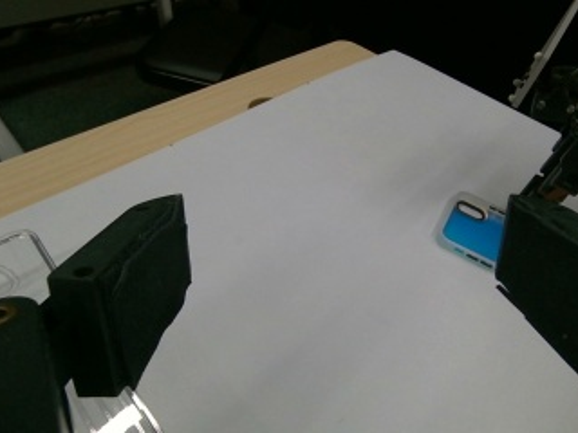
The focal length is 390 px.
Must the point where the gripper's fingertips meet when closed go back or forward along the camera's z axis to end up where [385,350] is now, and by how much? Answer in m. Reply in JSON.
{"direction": "forward", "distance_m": 0.169}

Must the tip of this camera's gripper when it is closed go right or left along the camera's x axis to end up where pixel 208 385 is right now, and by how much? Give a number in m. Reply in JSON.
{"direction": "left", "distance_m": 0.070}

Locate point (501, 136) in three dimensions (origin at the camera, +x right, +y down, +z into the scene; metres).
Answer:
(0.265, -0.100, 0.468)

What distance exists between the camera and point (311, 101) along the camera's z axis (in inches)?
19.09

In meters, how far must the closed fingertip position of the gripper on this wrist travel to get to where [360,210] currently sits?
0.265

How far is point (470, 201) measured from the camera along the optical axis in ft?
1.270

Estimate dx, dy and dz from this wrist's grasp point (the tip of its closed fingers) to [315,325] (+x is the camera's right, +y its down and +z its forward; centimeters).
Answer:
(0.1, 7.9, 18.0)

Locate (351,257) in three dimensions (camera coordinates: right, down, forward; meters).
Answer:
(0.054, 0.035, 0.334)

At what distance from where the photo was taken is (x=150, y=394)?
25.5 cm

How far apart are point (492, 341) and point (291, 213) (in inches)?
7.73

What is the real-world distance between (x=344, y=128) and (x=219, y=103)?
0.168 meters

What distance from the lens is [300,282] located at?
31.5cm

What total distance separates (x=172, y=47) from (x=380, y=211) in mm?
836

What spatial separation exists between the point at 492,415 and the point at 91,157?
43.1cm

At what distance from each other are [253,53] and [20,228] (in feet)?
2.093

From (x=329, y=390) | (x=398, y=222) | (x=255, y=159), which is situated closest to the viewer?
(x=329, y=390)

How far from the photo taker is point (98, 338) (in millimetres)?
72

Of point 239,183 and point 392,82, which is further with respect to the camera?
point 392,82

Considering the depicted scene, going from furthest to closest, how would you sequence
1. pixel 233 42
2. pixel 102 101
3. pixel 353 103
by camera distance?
pixel 102 101
pixel 233 42
pixel 353 103

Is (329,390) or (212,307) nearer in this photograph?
(329,390)

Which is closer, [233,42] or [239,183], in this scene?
[239,183]

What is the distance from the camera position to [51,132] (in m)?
1.415

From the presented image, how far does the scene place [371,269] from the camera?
0.327 m

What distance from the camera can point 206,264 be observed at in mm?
322

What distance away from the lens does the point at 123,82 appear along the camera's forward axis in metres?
1.657

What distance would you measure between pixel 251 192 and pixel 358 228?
0.106 metres

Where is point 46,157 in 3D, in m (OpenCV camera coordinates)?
(-0.248, -0.060, 0.421)
